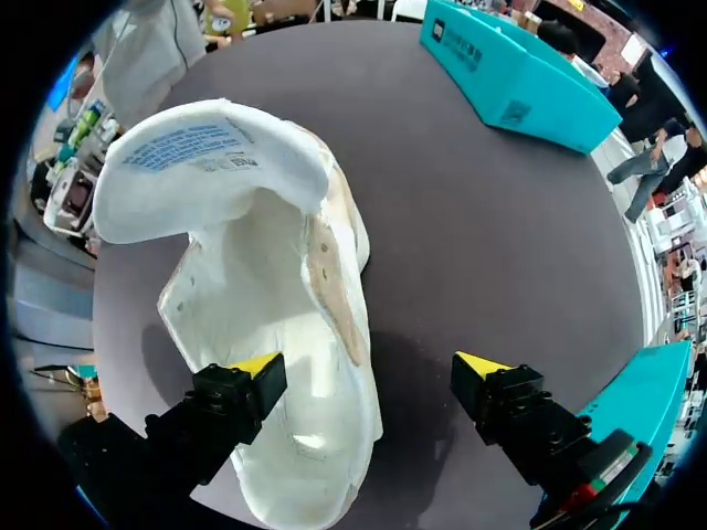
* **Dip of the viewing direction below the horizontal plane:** 74 deg
